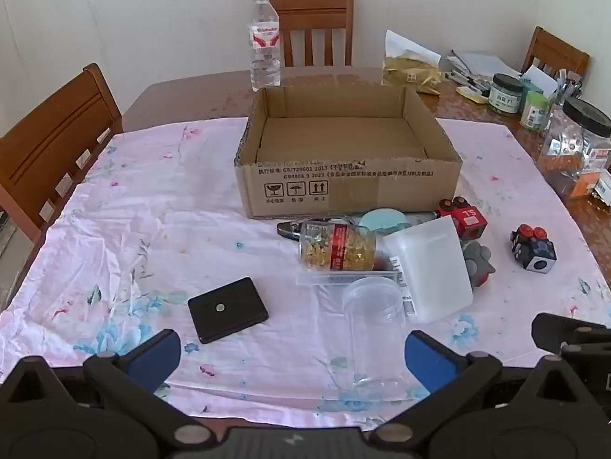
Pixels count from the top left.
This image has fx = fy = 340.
Sorting the image centre and the white plastic container near (426, 252) by x ascending, which comes first, the object or the centre?
=> the centre
If the camera had to face away from the white plastic container near (426, 252), which way would it rotate, left or right?
=> left
